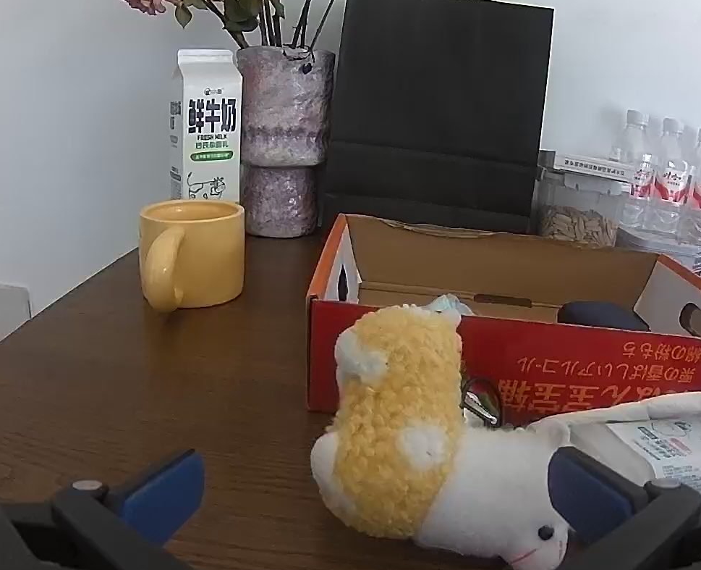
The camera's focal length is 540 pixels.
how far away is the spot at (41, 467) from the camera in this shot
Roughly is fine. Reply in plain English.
Along the camera's viewing axis, the spot at (41, 467) is 24cm out.
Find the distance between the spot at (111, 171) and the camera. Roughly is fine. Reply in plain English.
Seen from the camera, the spot at (111, 171) lies at a depth of 79cm.
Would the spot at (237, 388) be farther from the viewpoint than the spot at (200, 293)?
no
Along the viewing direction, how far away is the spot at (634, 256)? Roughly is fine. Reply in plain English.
From the look of it, the spot at (634, 256) is 49cm from the camera.
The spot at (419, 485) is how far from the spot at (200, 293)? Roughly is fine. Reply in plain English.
From the spot at (200, 293) to the spot at (419, 485) it is 31cm.
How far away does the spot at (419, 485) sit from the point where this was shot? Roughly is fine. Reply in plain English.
The distance between the camera and the spot at (419, 485) comes out to 19cm.
